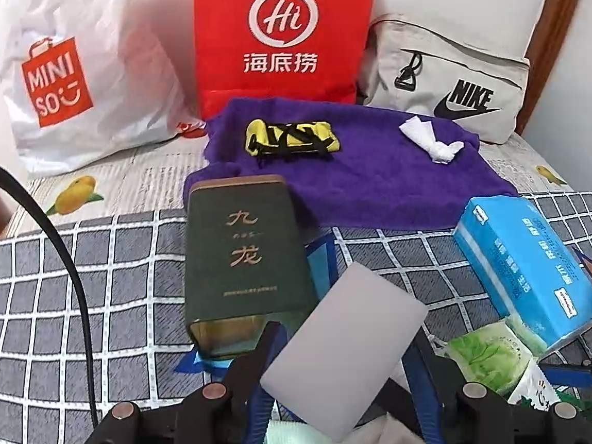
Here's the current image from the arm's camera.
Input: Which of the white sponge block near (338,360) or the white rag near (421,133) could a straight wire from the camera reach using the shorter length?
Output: the white sponge block
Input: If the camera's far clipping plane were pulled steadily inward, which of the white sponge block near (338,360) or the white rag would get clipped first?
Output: the white rag
